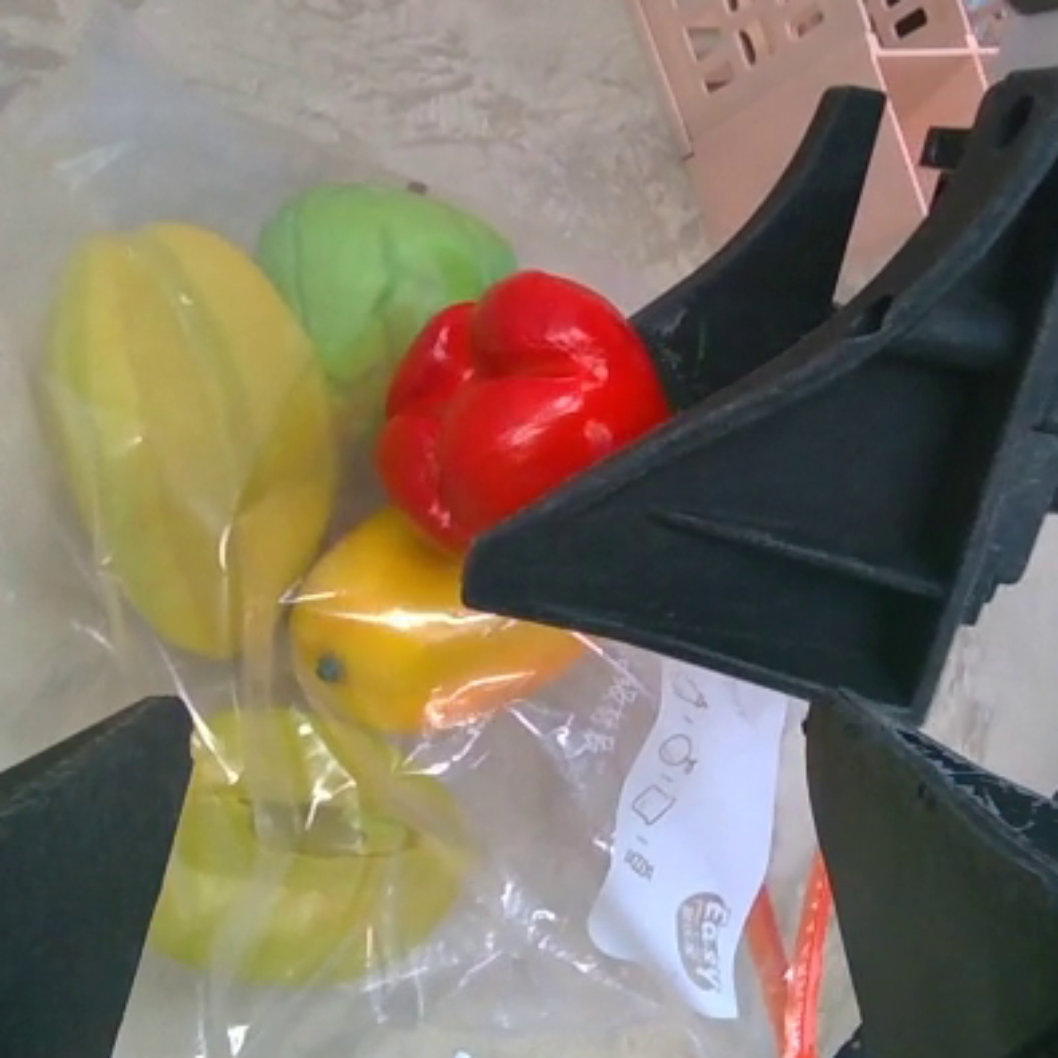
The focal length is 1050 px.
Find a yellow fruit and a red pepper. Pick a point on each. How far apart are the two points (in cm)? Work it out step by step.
Yellow fruit: pixel (183, 381), depth ≈ 21.6 cm
Red pepper: pixel (523, 384), depth ≈ 19.8 cm
Gap in the image plane ≈ 7.1 cm
Depth gap = 21.6 - 19.8 = 1.8 cm
Distance = √(gap in the image plane² + depth gap²) = √(7.1² + 1.8²) = 7.3 cm
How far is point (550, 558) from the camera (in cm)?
17.8
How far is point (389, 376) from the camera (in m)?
0.247
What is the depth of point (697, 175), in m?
0.418
